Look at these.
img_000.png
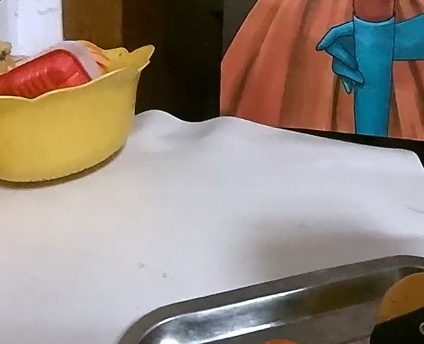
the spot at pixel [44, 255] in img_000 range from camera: 298 mm
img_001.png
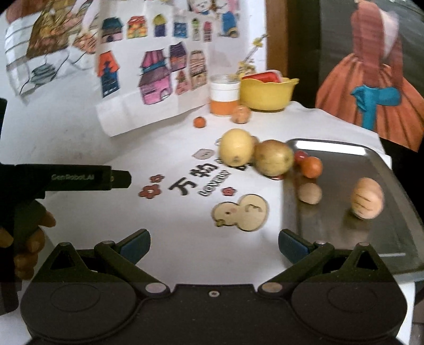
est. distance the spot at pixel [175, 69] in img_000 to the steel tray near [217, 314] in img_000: 584 mm
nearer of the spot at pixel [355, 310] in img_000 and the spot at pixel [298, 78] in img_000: the spot at pixel [355, 310] in img_000
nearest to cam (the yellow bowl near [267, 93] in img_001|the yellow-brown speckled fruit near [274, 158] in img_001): the yellow-brown speckled fruit
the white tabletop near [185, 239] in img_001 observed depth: 196 mm
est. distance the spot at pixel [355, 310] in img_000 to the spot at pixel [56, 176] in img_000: 281 mm
